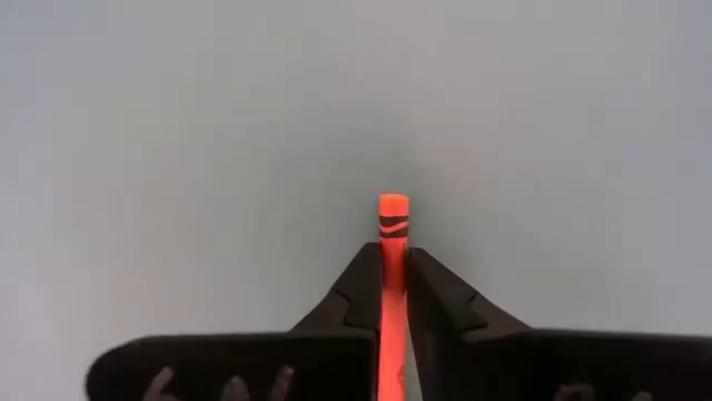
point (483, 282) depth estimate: 10.8 centimetres
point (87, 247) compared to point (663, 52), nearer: Point (663, 52)
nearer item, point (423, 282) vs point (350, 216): Point (423, 282)
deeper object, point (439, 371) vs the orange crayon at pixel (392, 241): The orange crayon at pixel (392, 241)
